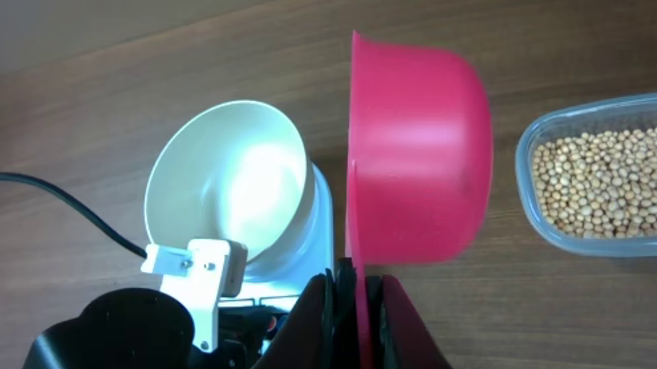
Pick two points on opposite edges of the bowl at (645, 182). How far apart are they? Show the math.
Physical span: about 12.3 cm
Edge pixels: (635, 95), (655, 255)
Apparent span = sqrt((655 - 635)^2 + (255 - 95)^2) = 161 px
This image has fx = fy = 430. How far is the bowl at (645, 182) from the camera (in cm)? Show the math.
Distance = focal length * physical span / apparent span = 430 * 12.3 / 161 = 32.9 cm
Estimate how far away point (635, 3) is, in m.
0.452
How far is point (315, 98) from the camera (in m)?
0.527
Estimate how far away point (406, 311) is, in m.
0.075
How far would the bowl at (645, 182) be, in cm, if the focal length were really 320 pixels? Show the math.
Distance = focal length * physical span / apparent span = 320 * 12.3 / 161 = 24.4 cm
